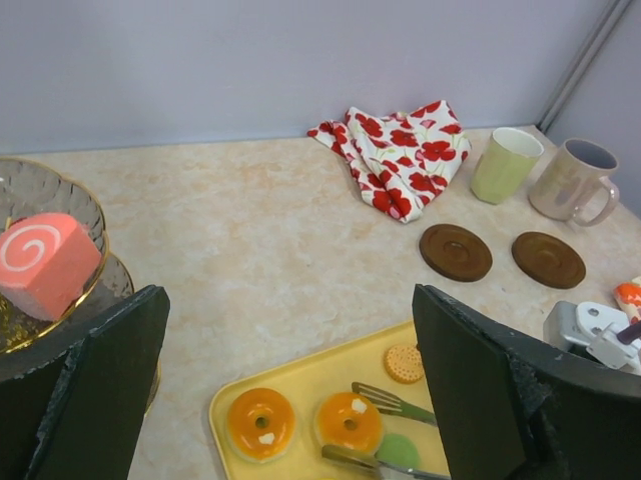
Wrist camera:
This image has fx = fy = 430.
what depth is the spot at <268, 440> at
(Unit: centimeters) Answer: 40.5 cm.
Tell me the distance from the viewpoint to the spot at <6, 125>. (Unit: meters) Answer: 0.649 m.
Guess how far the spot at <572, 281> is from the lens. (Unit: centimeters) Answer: 67.5 cm.
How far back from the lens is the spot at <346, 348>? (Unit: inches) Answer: 20.6 in.
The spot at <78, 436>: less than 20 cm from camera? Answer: Yes.
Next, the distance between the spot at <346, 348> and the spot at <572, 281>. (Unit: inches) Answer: 15.2 in.
